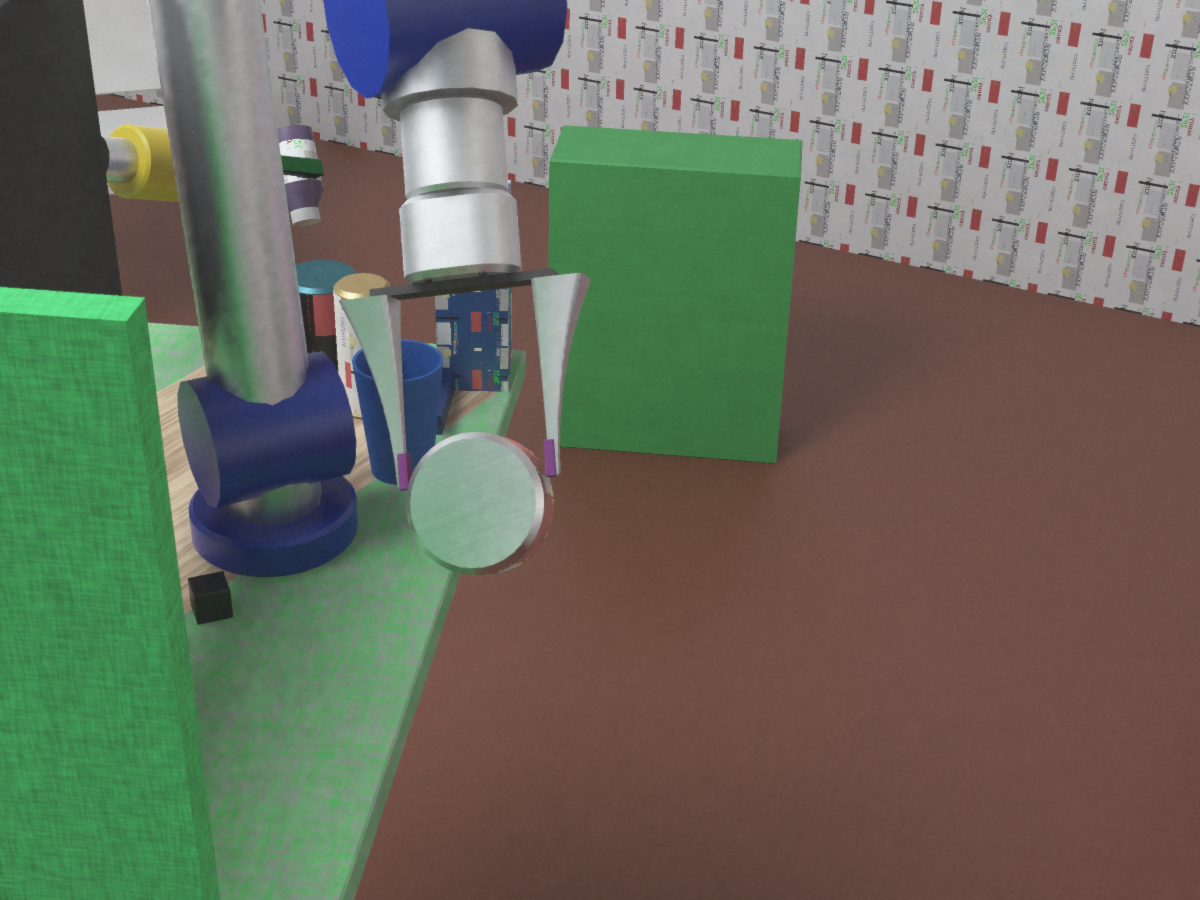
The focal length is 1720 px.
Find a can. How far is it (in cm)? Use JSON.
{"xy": [479, 503], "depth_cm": 101.6}
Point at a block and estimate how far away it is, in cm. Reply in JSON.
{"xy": [210, 597], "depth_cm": 136.0}
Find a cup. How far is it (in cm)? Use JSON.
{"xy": [416, 407], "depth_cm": 151.0}
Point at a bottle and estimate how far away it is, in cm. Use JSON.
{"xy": [296, 186], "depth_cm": 181.5}
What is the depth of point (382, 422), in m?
1.516
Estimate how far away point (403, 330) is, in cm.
385.9
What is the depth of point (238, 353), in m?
1.364
